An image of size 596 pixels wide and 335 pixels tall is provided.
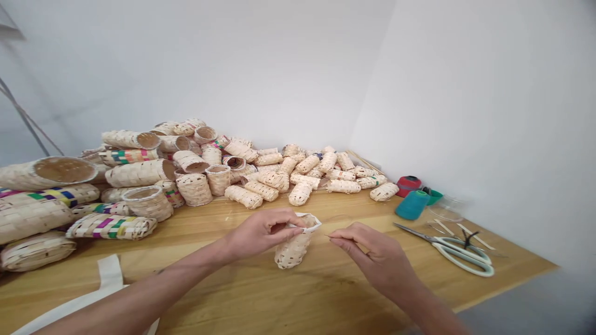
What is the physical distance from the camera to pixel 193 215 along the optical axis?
37.7 centimetres

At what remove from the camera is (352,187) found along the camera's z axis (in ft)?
1.655

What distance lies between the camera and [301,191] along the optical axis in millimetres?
441

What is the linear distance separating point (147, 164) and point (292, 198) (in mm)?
393

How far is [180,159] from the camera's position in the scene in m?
0.409

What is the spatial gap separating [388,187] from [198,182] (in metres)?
0.582

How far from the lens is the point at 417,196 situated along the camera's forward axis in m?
0.380

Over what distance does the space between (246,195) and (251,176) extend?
12.1 centimetres

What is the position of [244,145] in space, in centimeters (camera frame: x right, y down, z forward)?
(-19.2, -11.3, 54.3)

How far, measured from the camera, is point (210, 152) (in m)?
0.498

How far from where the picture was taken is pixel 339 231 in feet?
0.683

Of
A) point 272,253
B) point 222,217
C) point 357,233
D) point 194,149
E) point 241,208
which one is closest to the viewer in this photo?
point 357,233

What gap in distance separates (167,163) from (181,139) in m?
0.136

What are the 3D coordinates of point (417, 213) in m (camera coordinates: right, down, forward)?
(0.326, 0.162, 0.396)

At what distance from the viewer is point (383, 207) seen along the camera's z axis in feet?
1.530

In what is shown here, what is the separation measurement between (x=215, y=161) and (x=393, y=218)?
586 millimetres

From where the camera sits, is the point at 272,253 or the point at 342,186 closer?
the point at 272,253

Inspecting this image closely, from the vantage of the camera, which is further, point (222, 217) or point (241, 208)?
point (241, 208)

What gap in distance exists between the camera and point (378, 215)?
0.422 m

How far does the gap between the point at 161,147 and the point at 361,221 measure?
64.0 cm

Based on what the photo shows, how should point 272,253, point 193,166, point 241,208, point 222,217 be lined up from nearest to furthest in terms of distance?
1. point 272,253
2. point 222,217
3. point 241,208
4. point 193,166

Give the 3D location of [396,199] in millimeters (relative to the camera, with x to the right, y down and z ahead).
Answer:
(351, 145, 515)

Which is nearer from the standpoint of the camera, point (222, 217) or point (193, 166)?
point (222, 217)
